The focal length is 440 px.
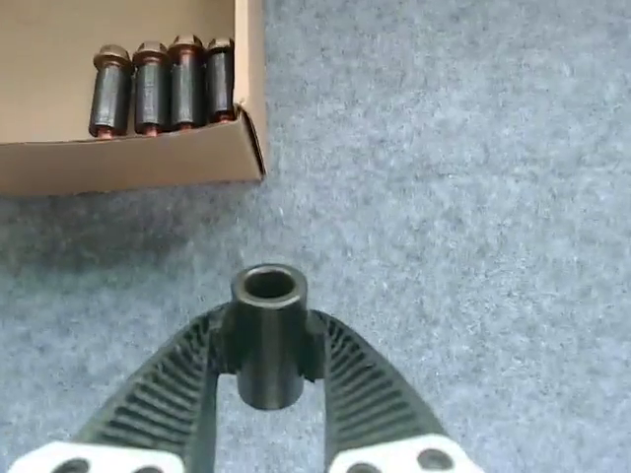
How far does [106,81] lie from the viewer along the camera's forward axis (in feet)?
0.73

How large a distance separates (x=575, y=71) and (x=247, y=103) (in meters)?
0.18

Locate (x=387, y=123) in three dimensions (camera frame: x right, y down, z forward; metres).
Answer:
(0.035, -0.060, 0.236)

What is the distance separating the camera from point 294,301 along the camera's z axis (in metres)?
0.11

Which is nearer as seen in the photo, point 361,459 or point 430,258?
point 361,459

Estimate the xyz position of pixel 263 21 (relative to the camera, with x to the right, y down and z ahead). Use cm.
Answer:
(-3.4, -12.5, 25.8)

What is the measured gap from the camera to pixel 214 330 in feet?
0.36

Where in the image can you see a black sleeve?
(267, 295)

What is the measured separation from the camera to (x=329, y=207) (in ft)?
0.74

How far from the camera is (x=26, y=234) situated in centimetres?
22.9

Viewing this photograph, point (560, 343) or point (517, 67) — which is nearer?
point (560, 343)

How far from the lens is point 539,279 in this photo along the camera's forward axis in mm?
210

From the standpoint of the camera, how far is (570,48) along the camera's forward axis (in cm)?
24.9

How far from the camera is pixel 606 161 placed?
0.746 feet

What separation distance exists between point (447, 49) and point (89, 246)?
0.22 m

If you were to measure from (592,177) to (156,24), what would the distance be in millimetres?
250

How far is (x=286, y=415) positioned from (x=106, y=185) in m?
0.14

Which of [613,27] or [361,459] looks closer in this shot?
[361,459]
